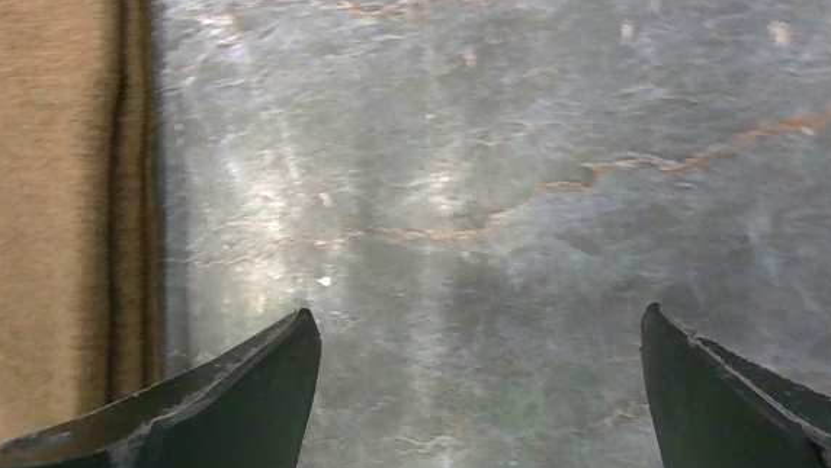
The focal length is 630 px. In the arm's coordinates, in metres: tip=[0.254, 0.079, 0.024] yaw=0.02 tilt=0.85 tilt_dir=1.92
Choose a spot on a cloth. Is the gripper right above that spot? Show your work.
Cloth: at (15, 215)
Where the gripper would land: (503, 310)
Offset right in the image ≈ -0.175 m
Offset up in the image ≈ 0.022 m
Image right, in the arm's axes = (cos(yaw), sin(yaw)) = (cos(0.02), sin(0.02)) = (1.000, 0.020)
Image up, in the arm's axes = (-sin(yaw), cos(yaw)) = (-0.020, 1.000)
Move = offset right × image right + offset up × image up = -0.175 × (1.000, 0.020) + 0.022 × (-0.020, 1.000) = (-0.175, 0.018) m
Goal = tip + move = (0.254, 0.079) + (-0.175, 0.018) = (0.079, 0.097) m
Length of the move = √((-0.175)² + 0.018²) = 0.176 m
Lined up (within 0.02 m)? 0.176 ≥ 0.02, so no
